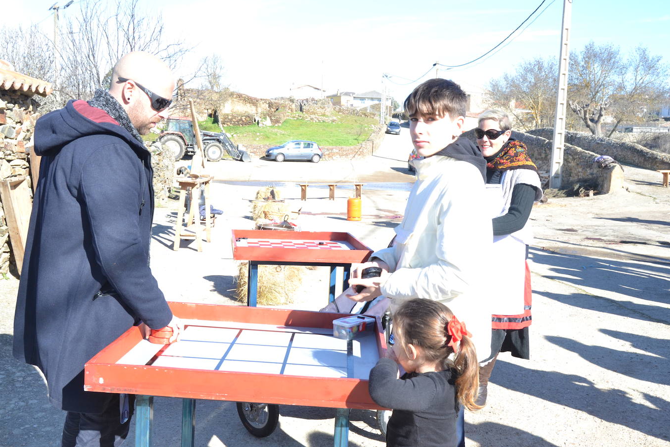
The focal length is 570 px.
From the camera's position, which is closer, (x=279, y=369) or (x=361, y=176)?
(x=279, y=369)

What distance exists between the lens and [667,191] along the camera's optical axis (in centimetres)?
1838

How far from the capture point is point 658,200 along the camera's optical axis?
17.1 metres

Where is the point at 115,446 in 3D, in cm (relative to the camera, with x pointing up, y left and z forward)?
(-90, 89, 230)

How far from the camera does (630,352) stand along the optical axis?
17.1 ft

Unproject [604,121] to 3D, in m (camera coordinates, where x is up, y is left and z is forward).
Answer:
(7.49, -19.82, 42.25)

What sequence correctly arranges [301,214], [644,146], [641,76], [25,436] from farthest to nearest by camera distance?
[641,76] → [644,146] → [301,214] → [25,436]

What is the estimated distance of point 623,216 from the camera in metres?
15.2

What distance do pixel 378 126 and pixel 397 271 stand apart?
1817 inches

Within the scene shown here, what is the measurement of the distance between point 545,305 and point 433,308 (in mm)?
5243

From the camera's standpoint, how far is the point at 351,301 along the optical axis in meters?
3.98

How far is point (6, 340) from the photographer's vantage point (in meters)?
4.77

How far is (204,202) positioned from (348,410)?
8368mm

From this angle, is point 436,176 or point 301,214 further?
point 301,214

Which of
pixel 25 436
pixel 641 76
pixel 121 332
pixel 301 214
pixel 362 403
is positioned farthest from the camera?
pixel 641 76

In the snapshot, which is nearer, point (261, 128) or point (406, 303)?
point (406, 303)

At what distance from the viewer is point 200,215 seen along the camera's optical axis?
10162mm

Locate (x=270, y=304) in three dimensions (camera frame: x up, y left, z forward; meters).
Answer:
(-0.88, 0.71, 6.25)

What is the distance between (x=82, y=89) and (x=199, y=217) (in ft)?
27.0

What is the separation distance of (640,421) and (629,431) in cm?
20

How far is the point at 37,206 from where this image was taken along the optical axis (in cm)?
218

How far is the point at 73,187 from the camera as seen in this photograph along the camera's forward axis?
2.00m

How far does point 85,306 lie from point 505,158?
2.18 meters
